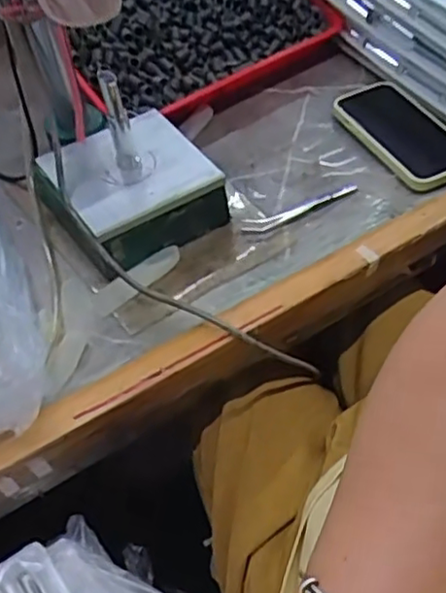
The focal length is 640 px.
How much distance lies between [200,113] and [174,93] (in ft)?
0.107

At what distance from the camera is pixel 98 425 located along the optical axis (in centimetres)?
44.6

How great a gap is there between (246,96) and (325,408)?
13.89 inches

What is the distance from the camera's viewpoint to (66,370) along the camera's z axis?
489mm

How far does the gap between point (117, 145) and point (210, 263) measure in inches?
5.06

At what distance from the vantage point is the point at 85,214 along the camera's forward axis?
1.763 feet

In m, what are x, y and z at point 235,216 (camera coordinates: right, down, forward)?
(0.013, -0.069, 0.589)

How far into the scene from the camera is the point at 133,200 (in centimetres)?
54.1

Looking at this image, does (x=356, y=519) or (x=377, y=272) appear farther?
(x=377, y=272)

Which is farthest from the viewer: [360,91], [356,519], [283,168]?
[360,91]

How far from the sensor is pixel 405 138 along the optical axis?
2.102 feet

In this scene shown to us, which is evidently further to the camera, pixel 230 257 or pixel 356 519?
pixel 230 257

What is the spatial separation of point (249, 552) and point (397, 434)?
23.3cm

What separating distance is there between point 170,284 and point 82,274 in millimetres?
79

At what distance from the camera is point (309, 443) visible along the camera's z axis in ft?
1.658

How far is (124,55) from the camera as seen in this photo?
68.2 centimetres

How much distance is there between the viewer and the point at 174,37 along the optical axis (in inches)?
27.68

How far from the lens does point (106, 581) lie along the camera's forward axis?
1.455ft

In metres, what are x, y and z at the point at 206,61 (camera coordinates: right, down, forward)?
(-0.015, -0.246, 0.720)

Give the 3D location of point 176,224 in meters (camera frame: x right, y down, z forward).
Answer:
(-0.038, -0.058, 0.556)

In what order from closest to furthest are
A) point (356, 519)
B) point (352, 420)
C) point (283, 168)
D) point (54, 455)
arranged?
point (356, 519) → point (54, 455) → point (352, 420) → point (283, 168)

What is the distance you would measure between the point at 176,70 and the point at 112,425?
1.315 feet
